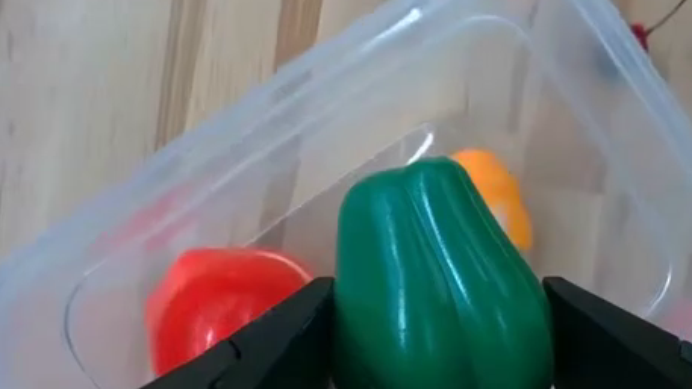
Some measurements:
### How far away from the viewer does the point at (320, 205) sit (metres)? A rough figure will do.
0.20 m

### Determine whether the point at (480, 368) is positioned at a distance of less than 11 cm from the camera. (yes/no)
yes

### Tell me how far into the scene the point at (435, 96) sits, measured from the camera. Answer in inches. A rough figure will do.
8 in

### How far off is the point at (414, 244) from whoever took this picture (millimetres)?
89 mm

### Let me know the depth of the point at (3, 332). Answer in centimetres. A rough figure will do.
20 cm

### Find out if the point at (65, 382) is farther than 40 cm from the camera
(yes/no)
no

